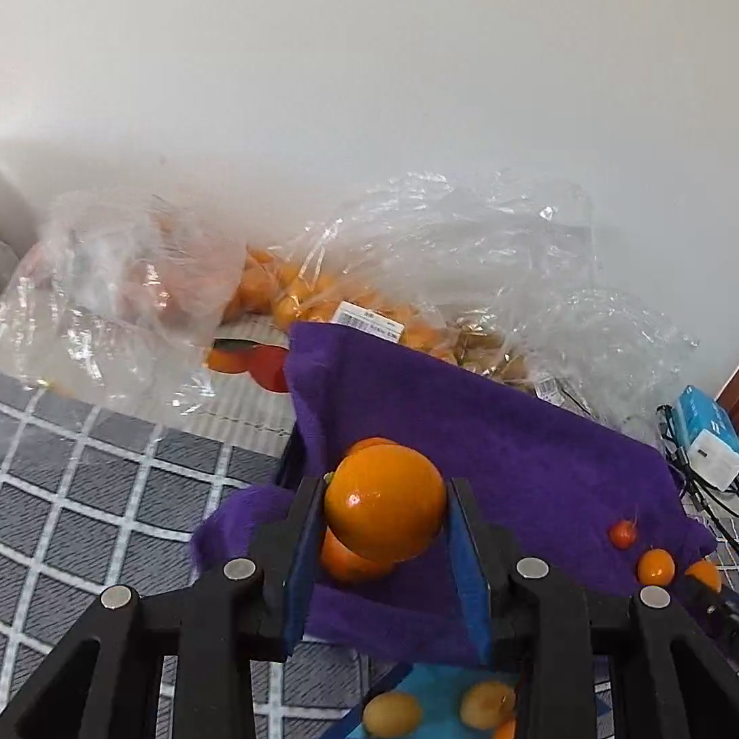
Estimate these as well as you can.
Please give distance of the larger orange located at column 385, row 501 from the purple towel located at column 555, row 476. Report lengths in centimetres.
Roughly 25.9 cm.

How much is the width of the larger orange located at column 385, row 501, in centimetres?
Approximately 3.1 cm.

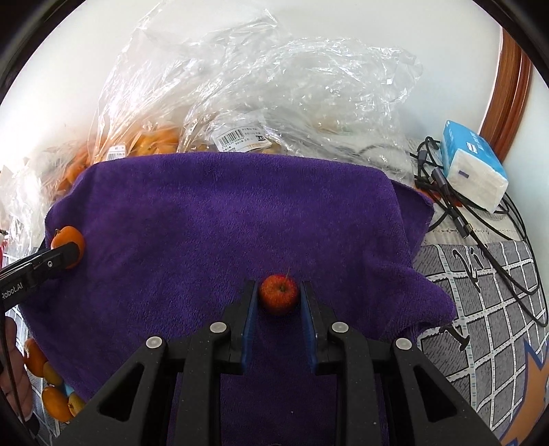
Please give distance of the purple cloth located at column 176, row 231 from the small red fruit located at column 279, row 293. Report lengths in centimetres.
Roughly 10.1 cm.

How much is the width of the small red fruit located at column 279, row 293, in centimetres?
Approximately 2.3 cm.

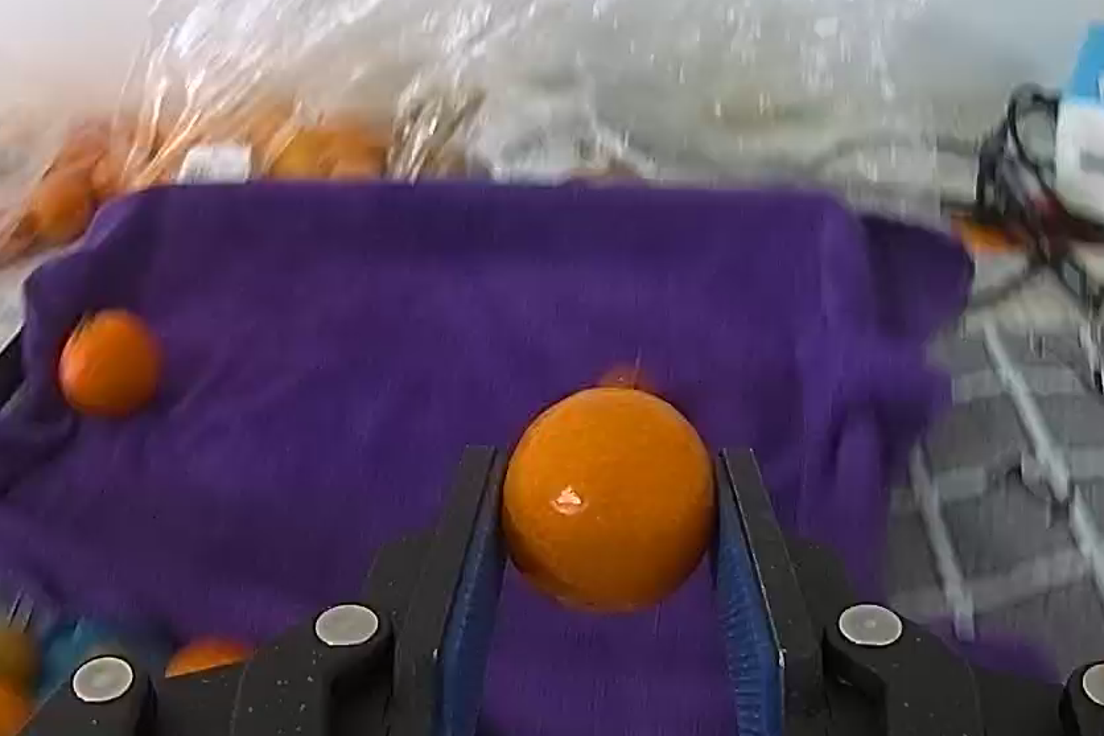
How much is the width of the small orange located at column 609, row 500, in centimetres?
Approximately 2.8 cm.

